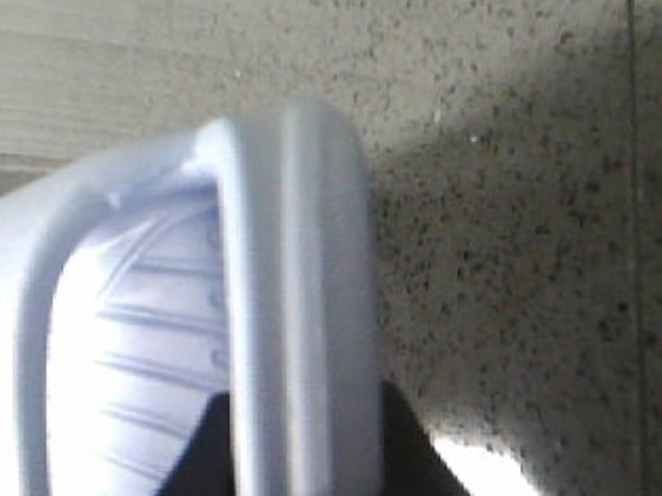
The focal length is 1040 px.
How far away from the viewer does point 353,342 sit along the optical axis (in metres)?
0.098

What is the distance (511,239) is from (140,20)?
1.012ft

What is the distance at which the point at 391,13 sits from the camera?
0.301m

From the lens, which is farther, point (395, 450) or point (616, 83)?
point (616, 83)

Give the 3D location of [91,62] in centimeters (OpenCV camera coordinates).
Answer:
(-13.4, -10.4, 57.3)

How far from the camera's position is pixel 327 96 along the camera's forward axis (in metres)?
0.331

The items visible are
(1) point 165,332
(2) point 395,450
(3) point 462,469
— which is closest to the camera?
(2) point 395,450

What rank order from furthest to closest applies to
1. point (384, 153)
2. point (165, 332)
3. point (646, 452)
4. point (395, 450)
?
point (384, 153), point (646, 452), point (165, 332), point (395, 450)

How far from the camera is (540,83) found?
243 mm

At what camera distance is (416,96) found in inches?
11.34

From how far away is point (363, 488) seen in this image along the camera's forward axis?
0.092 m

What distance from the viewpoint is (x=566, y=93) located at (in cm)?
23.5

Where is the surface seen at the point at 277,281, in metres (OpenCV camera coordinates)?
(-0.005, 0.003, 0.099)

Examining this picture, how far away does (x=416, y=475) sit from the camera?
0.305 ft

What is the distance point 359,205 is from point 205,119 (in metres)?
0.323

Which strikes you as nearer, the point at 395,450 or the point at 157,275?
the point at 395,450

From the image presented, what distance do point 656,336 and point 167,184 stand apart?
0.126 meters

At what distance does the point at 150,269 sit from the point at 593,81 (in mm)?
106

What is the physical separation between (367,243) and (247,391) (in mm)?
21

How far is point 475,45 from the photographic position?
265 mm

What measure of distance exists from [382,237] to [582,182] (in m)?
0.082

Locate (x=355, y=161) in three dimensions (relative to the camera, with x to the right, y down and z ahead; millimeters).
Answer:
(3, -9, 109)
